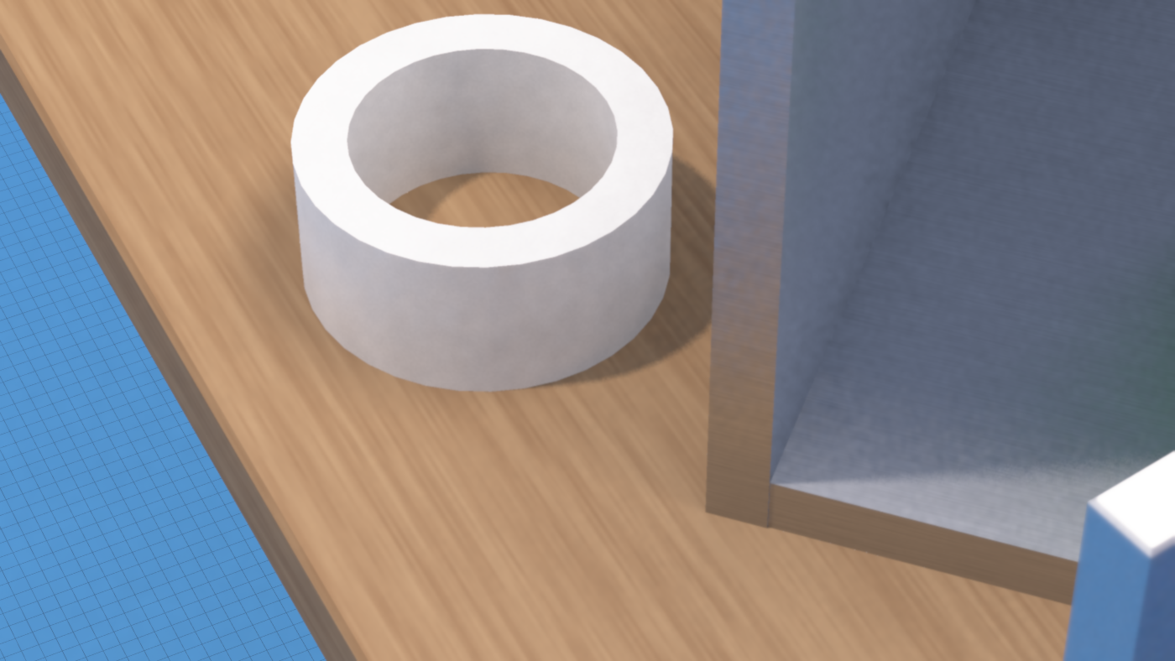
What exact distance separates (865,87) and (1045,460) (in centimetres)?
11.0

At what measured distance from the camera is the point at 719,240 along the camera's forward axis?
2.662ft

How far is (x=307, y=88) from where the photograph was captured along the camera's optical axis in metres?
1.007

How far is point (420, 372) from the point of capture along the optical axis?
914 mm

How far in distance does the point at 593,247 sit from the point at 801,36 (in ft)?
0.459

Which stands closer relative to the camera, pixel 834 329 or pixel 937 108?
pixel 834 329

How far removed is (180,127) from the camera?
995mm

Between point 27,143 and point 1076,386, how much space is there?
1133 millimetres

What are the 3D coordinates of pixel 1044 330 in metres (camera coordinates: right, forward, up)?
(0.126, 0.907, 0.000)

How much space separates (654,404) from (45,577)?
2.726 feet

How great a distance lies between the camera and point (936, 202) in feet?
3.097

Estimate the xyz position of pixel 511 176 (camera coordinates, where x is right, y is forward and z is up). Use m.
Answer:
(-0.023, 0.978, 0.046)

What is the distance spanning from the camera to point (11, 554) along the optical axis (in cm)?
169.1

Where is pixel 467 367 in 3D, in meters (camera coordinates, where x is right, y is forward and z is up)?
(-0.033, 0.909, -0.010)

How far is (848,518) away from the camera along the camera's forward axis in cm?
86.5

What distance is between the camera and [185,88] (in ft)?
3.306

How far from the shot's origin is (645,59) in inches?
40.02

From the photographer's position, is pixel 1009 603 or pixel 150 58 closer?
pixel 1009 603

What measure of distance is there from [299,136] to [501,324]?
0.081m

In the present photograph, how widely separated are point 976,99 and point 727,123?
0.689ft
